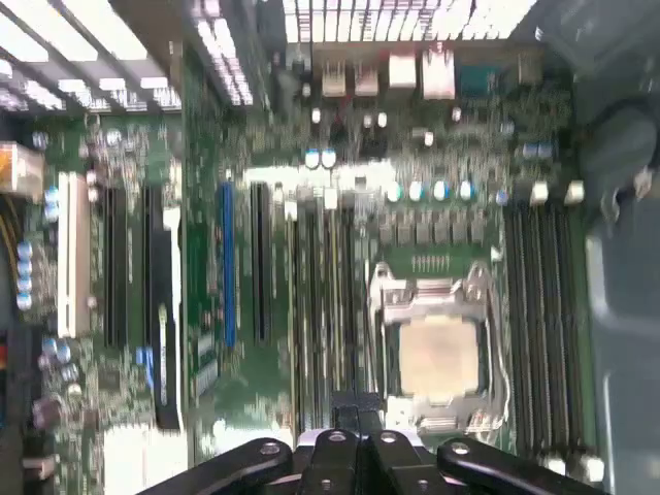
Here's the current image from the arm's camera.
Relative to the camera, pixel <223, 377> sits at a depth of 0.23 metres.
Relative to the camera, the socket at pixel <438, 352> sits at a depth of 0.22 metres.
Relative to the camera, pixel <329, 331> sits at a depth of 0.23 metres.
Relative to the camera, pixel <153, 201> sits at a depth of 0.23 metres.
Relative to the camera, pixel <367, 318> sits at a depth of 0.23 metres.
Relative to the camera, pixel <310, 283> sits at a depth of 0.23 metres.
